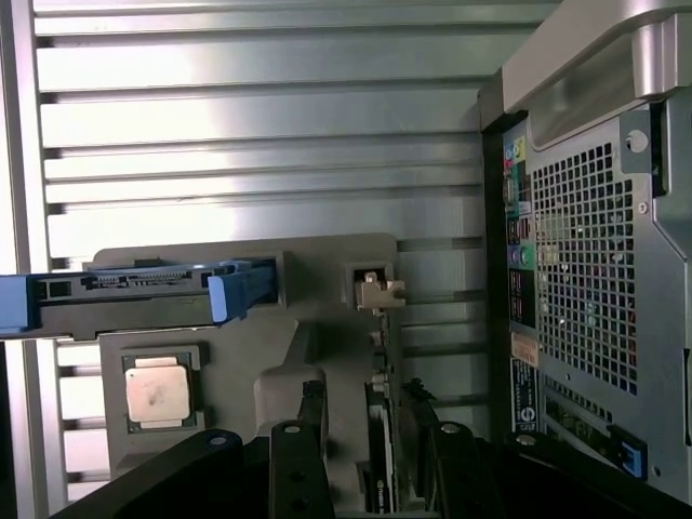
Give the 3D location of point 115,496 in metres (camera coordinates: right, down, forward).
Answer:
(-0.042, 0.042, 0.076)

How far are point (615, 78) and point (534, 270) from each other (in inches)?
4.69

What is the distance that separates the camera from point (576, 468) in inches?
3.35

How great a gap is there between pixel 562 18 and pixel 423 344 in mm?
219

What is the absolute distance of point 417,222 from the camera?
31.7 centimetres

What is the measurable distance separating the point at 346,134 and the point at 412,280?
0.12 m

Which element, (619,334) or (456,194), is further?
(456,194)

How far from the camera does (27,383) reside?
0.31 meters

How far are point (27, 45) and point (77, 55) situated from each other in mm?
37

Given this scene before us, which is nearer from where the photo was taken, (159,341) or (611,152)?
(611,152)

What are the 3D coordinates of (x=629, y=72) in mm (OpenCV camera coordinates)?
(114, -77, 168)

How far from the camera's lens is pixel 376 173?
1.035 ft

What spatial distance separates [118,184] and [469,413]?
31.4 cm

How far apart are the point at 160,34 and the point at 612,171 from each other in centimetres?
30.9

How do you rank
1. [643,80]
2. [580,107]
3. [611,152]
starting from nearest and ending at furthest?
[643,80]
[611,152]
[580,107]

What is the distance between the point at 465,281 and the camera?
0.32 metres

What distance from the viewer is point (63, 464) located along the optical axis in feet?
1.03

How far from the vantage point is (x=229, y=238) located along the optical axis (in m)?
0.31

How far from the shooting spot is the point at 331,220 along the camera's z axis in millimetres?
315

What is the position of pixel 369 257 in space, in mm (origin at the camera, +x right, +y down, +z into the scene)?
(18, -5, 312)

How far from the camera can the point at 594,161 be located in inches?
7.87

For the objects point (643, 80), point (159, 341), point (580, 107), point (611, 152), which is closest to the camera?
point (643, 80)

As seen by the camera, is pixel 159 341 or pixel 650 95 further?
pixel 159 341
